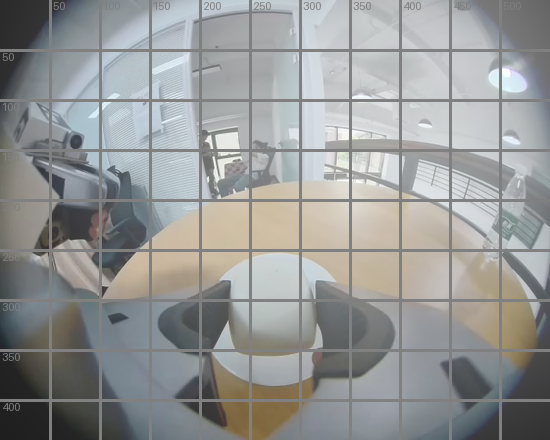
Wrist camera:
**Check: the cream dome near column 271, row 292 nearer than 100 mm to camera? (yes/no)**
Yes

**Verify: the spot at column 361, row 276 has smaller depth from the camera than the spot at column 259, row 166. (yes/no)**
Yes

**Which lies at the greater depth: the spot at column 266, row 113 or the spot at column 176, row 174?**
The spot at column 266, row 113

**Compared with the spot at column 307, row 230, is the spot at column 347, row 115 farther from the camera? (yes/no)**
Yes

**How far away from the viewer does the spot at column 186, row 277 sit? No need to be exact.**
~171 mm

